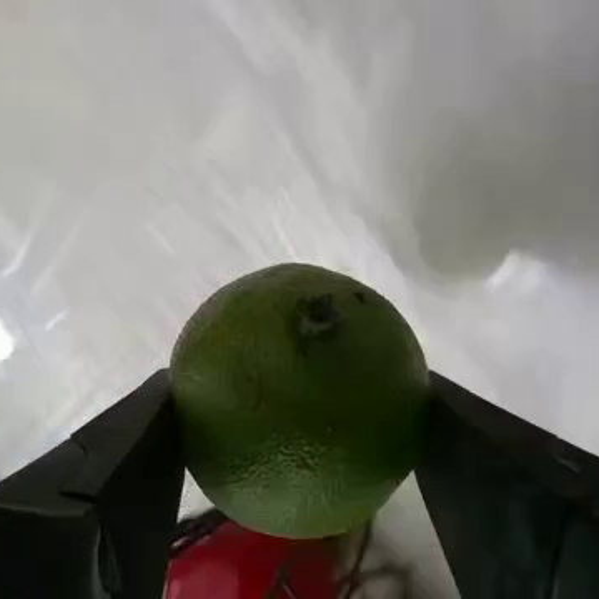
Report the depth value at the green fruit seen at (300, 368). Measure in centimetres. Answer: 8.2 centimetres.
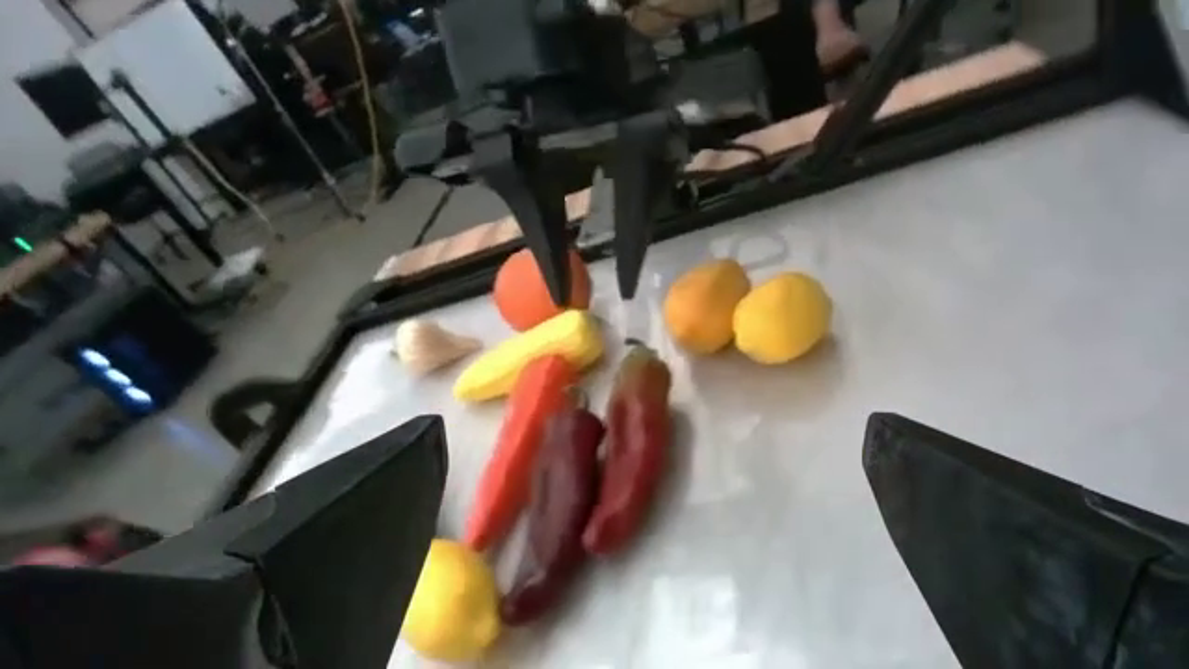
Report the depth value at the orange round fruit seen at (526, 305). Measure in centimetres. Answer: 45.6 centimetres.
